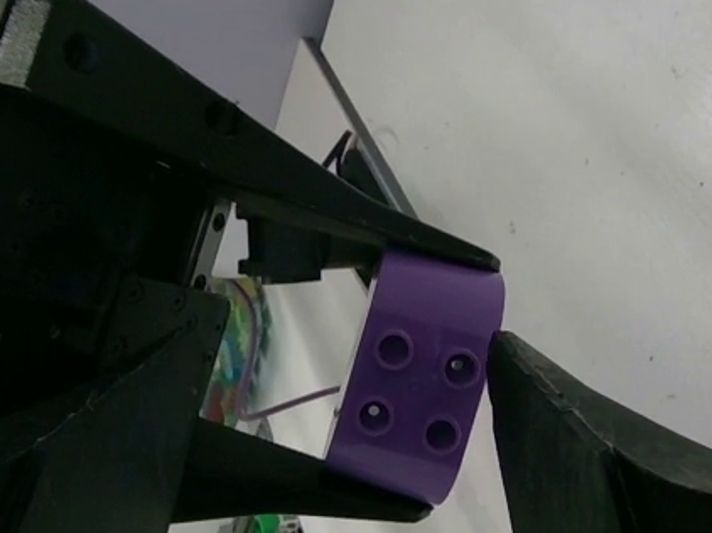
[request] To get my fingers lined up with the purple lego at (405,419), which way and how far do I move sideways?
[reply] right by 14 mm
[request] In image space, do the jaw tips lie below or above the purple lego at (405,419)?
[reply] above
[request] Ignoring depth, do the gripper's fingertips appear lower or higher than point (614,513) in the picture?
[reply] higher
